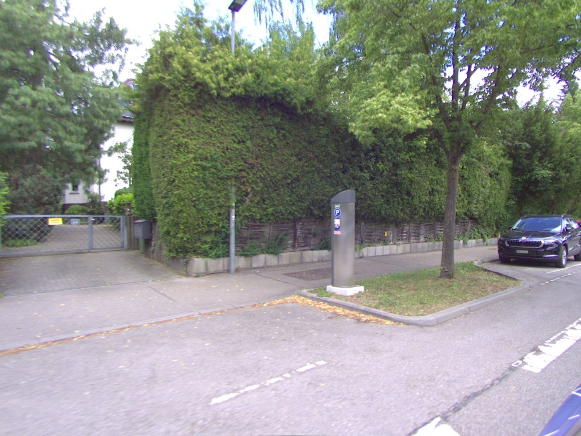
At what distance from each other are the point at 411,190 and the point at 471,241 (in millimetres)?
5588

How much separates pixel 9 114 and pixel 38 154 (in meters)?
4.13

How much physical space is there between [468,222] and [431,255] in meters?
5.11

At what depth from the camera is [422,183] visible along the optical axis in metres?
12.6

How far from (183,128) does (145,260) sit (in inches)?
175

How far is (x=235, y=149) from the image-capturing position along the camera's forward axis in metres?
8.24

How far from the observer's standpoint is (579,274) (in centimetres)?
926

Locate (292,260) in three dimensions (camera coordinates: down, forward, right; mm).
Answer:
(1119, 9835, 64)

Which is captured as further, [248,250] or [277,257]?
[277,257]

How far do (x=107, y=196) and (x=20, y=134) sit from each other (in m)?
13.5

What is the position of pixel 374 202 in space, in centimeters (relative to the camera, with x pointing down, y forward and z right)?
(-47, 1141, 265)

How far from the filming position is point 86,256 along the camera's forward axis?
10.8 m

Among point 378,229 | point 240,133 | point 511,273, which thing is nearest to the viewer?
point 240,133

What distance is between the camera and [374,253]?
11.9 metres

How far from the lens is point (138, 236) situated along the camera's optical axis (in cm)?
1074

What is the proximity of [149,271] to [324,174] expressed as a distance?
5089 mm

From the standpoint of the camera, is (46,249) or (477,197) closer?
(46,249)

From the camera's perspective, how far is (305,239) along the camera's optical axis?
10.4 m

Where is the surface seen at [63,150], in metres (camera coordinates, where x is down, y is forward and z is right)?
(-2.53, 14.04, -8.78)

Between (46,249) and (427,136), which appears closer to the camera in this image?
(46,249)

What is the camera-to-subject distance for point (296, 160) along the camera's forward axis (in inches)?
363

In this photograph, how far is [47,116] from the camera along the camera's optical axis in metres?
13.0

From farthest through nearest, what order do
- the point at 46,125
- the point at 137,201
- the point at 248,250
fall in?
the point at 46,125 → the point at 137,201 → the point at 248,250
